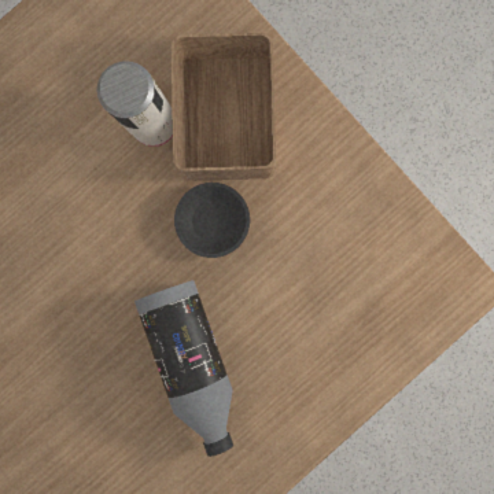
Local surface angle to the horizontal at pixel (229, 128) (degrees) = 0
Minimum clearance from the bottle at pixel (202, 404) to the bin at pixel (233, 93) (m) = 0.113
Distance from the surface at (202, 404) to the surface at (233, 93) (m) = 0.345
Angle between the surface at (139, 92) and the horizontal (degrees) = 1
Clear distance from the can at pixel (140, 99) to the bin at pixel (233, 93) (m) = 0.006
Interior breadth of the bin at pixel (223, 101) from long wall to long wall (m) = 0.100
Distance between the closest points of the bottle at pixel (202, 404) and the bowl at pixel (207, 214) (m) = 0.027
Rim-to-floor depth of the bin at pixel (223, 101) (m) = 0.065
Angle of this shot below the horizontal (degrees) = 86
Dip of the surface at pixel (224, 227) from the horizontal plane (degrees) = 0
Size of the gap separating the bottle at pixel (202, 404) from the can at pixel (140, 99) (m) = 0.159
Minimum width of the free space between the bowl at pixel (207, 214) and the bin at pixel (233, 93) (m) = 0.006
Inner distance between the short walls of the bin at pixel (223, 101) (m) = 0.137
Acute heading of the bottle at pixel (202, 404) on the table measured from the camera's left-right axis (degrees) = 70
